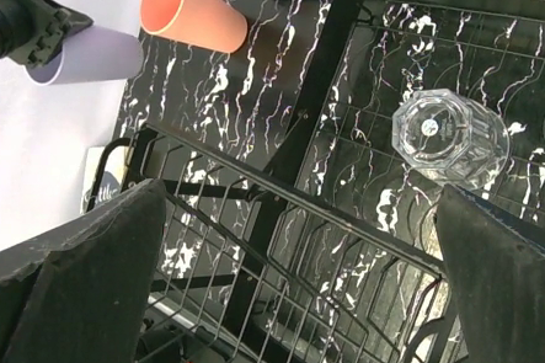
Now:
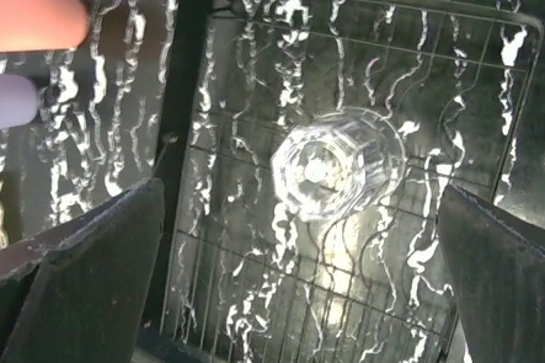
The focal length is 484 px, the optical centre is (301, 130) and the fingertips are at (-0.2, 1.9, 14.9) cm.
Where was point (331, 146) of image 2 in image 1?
[448, 103]
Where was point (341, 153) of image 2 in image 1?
[456, 113]
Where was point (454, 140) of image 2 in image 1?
out of view
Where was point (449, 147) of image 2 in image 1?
out of view
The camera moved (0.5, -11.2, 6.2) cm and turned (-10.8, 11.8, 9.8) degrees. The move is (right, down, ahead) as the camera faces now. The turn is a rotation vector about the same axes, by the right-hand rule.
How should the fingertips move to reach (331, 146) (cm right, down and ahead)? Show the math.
In image 1: (448, 103)
Lens distortion: small
Corrected for the turn = (448, 103) rotated by (10.8, -11.8, -9.8) degrees = (333, -4)
Shift in y = -4 - 146 = -150 px
Pixels from centre = -4 - 130 = -134 px
Depth = (focal length * move down - pixels from centre * move ahead) / shift = (484 * (-11.2) - (-134) * 6.2) / (-150) = (-5420.8 - (-830.8)) / (-150) = -4590 / (-150) = 30.6 cm
Right of the camera = (x - centre x) * depth / focal length = (331 - 301) * 30.6 / 484 = 1.9 cm
Down from the camera = (y - centre y) * depth / focal length = (146 - 130) * 30.6 / 484 = 1.0 cm
From the fingertips = (right, down, depth) - fingertips = (1.9, 1.0, 30.6) - (-0.2, 1.9, 14.9) = (2.1, -0.9, 15.7) cm
Between the fingers? no
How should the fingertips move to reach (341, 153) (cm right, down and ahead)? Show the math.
In image 1: (456, 113)
Lens distortion: small
Corrected for the turn = (456, 113) rotated by (10.8, -11.8, -9.8) degrees = (342, 5)
Shift in y = 5 - 153 = -148 px
Pixels from centre = 5 - 130 = -125 px
Depth = (focal length * move down - pixels from centre * move ahead) / shift = (484 * (-11.2) - (-125) * 6.2) / (-148) = (-5420.8 - (-775)) / (-148) = -4645.8 / (-148) = 31.4 cm
Right of the camera = (x - centre x) * depth / focal length = (341 - 301) * 31.4 / 484 = 2.6 cm
Down from the camera = (y - centre y) * depth / focal length = (153 - 130) * 31.4 / 484 = 1.5 cm
From the fingertips = (right, down, depth) - fingertips = (2.6, 1.5, 31.4) - (-0.2, 1.9, 14.9) = (2.8, -0.4, 16.5) cm
Between the fingers? no
